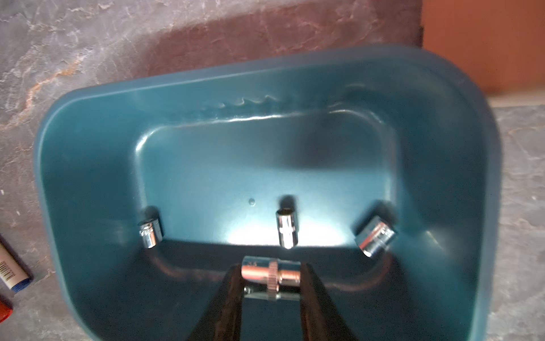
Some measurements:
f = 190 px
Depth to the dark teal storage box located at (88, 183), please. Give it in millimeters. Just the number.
144
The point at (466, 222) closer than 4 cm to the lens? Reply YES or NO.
NO
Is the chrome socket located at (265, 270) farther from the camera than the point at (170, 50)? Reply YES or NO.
NO
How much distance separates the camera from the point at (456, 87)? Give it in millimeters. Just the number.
73
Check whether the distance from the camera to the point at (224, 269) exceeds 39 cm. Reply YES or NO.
NO
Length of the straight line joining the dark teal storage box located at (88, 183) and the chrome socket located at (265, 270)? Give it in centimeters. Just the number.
14.8
